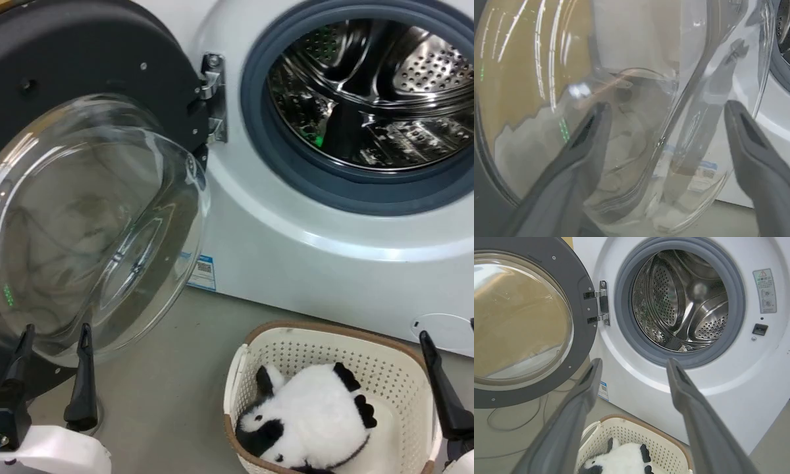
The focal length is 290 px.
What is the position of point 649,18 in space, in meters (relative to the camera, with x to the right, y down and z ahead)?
(0.013, -0.072, 0.203)

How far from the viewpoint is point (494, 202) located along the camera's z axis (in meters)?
0.221

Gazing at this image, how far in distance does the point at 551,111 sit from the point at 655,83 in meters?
0.075

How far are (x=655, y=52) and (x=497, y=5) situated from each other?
104 millimetres

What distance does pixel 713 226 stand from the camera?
0.686 metres

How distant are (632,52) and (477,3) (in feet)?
0.314

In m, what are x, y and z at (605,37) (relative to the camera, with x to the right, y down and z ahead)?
(-0.018, -0.056, 0.197)

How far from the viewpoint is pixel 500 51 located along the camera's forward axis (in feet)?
0.601

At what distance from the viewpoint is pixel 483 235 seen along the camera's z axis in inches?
8.85

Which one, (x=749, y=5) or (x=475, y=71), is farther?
(x=749, y=5)

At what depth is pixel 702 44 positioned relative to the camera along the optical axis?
0.723 ft

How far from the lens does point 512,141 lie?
0.670 feet

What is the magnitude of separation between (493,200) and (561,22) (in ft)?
0.438

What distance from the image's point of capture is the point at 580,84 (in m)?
0.200

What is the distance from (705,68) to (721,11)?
0.050 metres

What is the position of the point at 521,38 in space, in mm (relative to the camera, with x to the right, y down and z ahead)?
(-68, -50, 185)

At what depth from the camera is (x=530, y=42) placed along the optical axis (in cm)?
18.6

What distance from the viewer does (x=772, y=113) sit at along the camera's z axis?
0.528m

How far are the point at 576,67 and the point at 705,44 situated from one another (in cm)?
10.1
